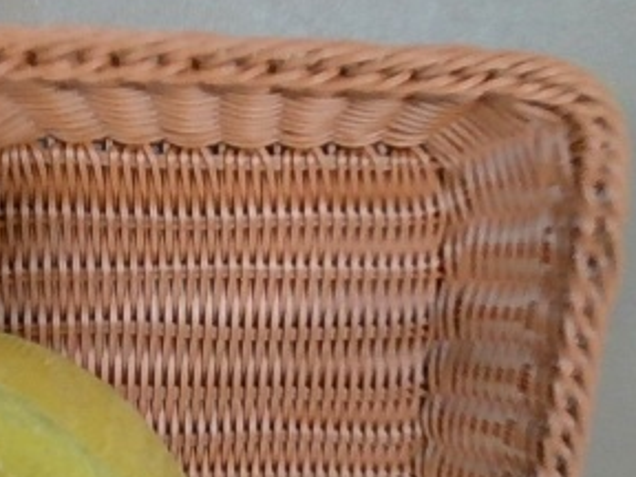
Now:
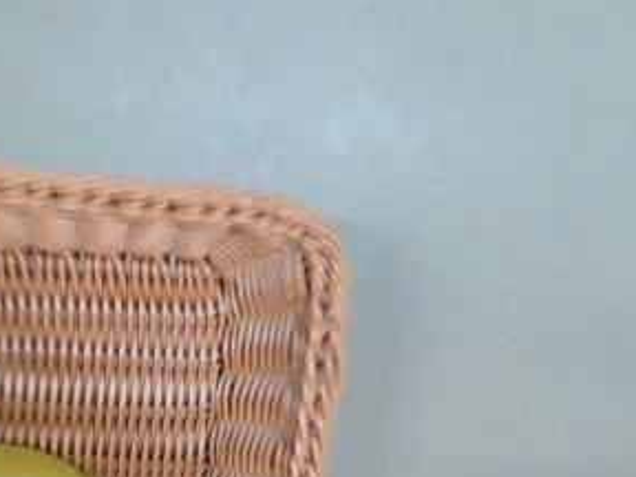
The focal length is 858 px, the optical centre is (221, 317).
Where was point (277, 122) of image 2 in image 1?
out of view
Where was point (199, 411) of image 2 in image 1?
[416, 329]
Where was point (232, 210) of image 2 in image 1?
[489, 77]
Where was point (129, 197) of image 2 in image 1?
[363, 68]
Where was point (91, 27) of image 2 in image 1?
out of view
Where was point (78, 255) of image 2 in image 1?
[273, 149]
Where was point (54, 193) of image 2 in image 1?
[272, 67]
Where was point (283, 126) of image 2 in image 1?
out of view
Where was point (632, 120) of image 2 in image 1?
out of view
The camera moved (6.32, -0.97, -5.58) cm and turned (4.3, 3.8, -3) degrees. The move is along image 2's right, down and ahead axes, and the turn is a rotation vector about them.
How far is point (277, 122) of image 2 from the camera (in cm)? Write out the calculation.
Match in image 1: out of view, so can't triangulate
Depth by eye ≈ 38.6 cm
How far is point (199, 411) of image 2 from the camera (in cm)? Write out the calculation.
Match in image 1: (416, 329)
Lens distortion: small
With the camera's turn undone = (416, 329) rotated by (-4.3, -3.8, 3) degrees = (355, 402)
Shift in x = 355 - 199 = 156 px
Pixels from centre = 355 - 221 = 134 px
Depth = (focal length × move right - pixels from centre × move ahead) / shift = (858 × 6.32 - 134 × (-5.58)) / 156 = (5422.56 - (-747.72)) / 156 = 6170.28 / 156 = 39.6 cm
